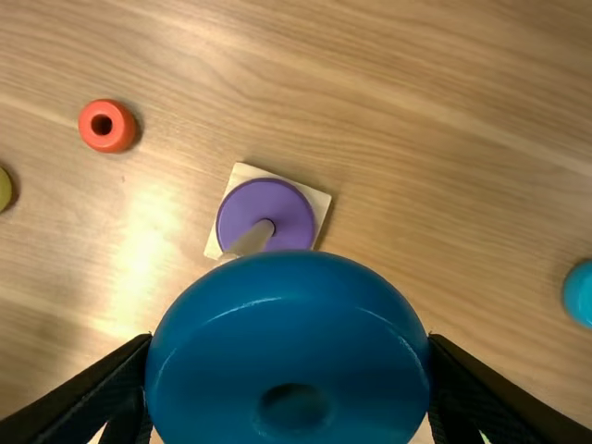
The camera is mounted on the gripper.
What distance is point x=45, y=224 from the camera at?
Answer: 31.3cm
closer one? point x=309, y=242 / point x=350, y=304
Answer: point x=350, y=304
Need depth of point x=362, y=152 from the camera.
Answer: 30.8cm
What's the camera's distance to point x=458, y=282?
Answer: 32.2cm
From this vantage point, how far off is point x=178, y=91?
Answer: 30.1cm
